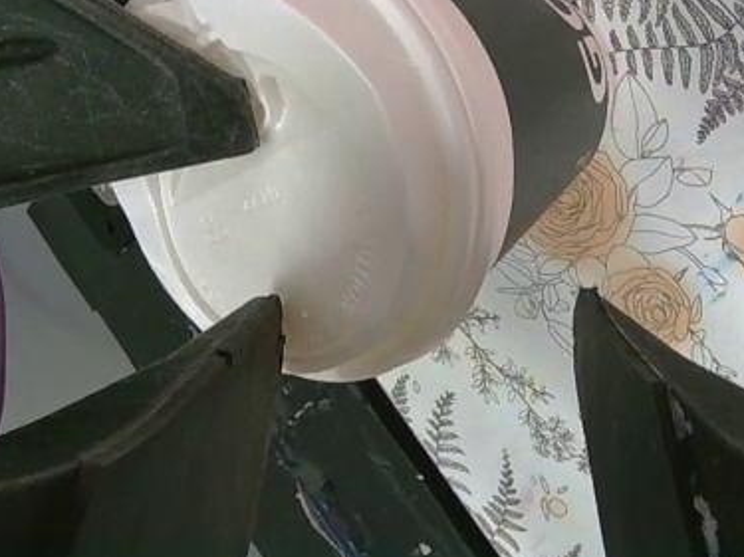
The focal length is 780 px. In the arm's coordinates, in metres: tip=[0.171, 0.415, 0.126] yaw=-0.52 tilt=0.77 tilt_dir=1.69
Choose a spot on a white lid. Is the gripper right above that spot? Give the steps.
White lid: pixel (348, 217)
Spot straight below the gripper: (427, 315)
Error right in the picture ≈ -0.010 m
Error up in the picture ≈ 0.021 m
Picture right, in the arm's axes = (cos(yaw), sin(yaw)) = (cos(-0.52), sin(-0.52)) = (0.868, -0.497)
Picture up, in the arm's axes = (-sin(yaw), cos(yaw)) = (0.497, 0.868)
Move = error right × picture right + error up × picture up = -0.010 × (0.868, -0.497) + 0.021 × (0.497, 0.868) = (0.002, 0.023) m
Target = tip + move = (0.171, 0.415) + (0.002, 0.023) = (0.173, 0.438) m
Length of the move = √(0.002² + 0.023²) = 0.023 m
Lined up (within 0.02 m)? 0.023 ≥ 0.02, so no
